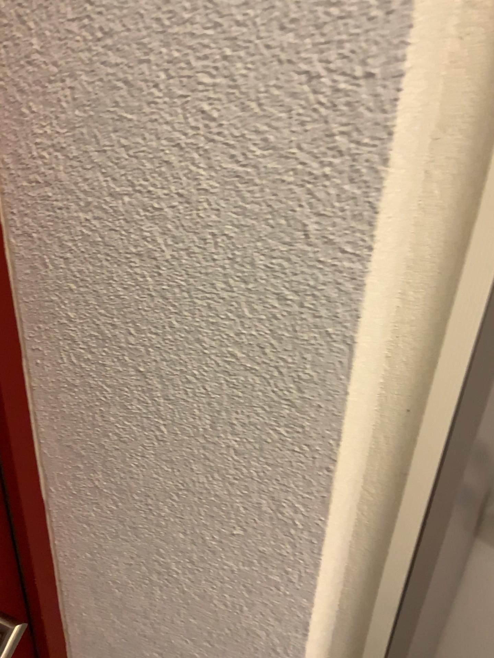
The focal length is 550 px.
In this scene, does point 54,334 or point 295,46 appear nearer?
point 295,46

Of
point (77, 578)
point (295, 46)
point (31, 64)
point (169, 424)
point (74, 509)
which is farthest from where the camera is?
point (77, 578)

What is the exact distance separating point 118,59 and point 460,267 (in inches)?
16.7

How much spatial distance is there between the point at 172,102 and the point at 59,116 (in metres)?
0.10

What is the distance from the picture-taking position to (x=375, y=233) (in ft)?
1.13

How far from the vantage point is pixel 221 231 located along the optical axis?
0.38 m

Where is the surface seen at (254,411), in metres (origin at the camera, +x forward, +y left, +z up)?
(0.43, -0.01, -0.07)

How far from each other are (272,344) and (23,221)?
9.2 inches

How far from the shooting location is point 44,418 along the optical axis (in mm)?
541

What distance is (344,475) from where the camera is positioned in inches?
17.3

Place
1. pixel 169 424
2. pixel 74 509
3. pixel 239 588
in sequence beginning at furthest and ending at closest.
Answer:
pixel 74 509 → pixel 239 588 → pixel 169 424

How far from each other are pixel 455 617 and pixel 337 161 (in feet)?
3.07

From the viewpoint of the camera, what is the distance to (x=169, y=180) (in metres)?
0.38

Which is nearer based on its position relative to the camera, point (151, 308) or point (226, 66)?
point (226, 66)

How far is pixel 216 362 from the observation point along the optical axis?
42 centimetres

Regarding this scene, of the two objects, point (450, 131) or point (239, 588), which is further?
point (450, 131)

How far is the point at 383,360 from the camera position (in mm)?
736

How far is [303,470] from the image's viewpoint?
43cm

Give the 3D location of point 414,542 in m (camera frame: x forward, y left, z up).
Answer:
(0.77, -0.24, -0.31)

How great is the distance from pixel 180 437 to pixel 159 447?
0.10ft

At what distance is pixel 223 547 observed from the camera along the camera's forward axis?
19.9 inches

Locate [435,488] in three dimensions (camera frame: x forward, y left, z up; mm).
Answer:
(719, -248, -219)

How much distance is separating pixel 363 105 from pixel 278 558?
374mm
